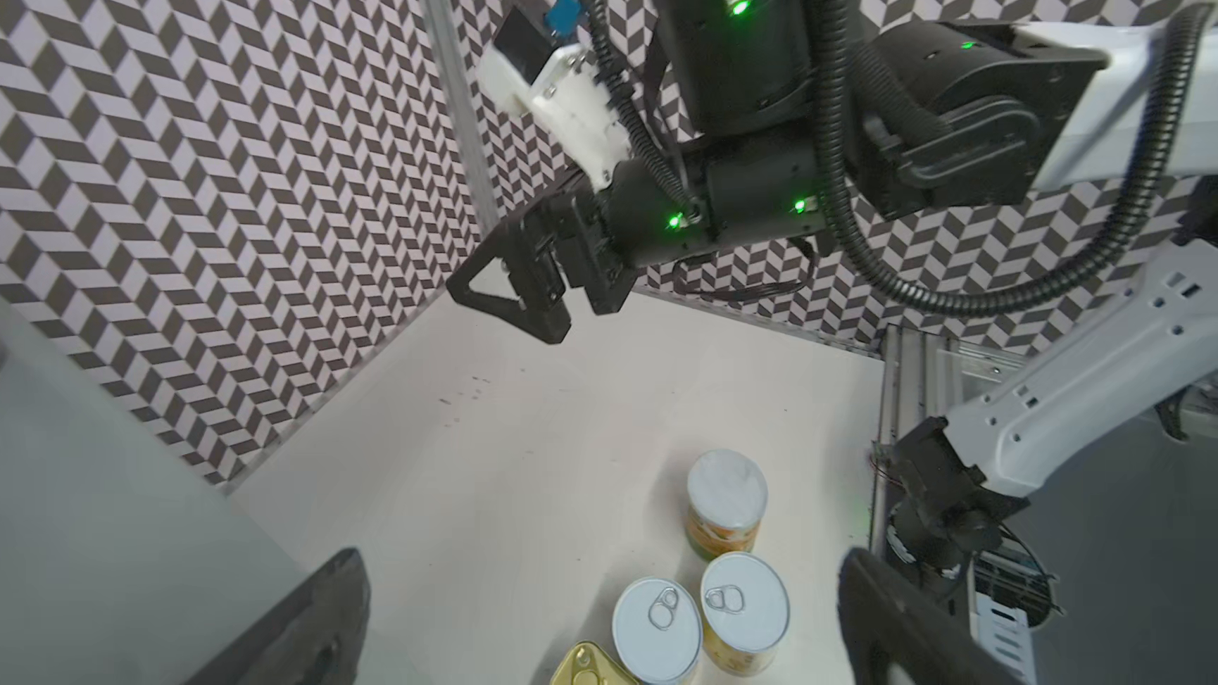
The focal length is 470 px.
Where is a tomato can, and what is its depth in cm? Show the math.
Location: (727, 486)
Edge pixels: (689, 503), (766, 505)
Size in the image = sqrt((766 - 689)^2 + (505 - 503)^2) = 77 px
Physical size: about 7.0 cm
Depth = focal length * physical size / size in the image = 470 * 7.0 / 77 = 42.7 cm
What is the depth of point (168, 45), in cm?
46.9
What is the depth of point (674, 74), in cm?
20.7
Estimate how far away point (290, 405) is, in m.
0.678
